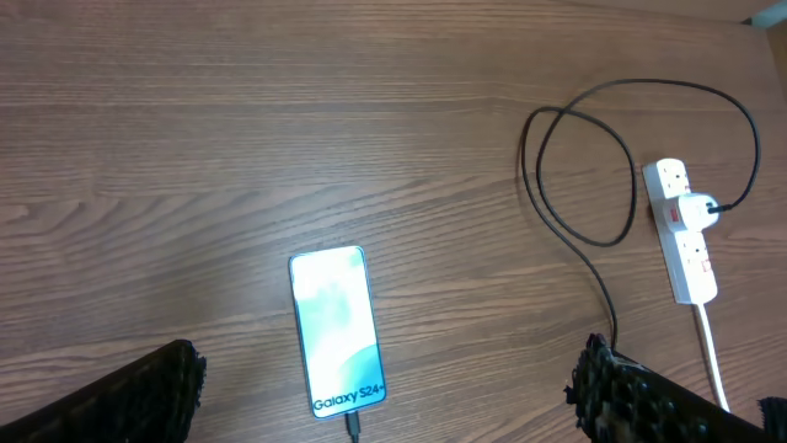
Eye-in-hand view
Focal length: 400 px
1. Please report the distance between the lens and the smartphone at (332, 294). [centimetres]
40.3 centimetres
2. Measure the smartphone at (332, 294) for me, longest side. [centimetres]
15.9 centimetres
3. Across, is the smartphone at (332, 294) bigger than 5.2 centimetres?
yes
